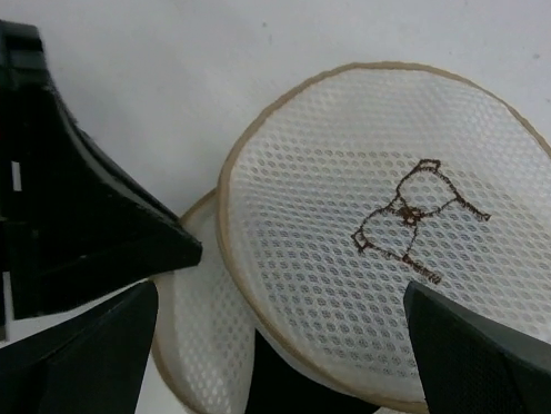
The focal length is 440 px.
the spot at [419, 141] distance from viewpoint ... 202 millimeters.
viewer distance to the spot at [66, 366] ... 85 millimeters.
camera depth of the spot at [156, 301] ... 146 millimeters.
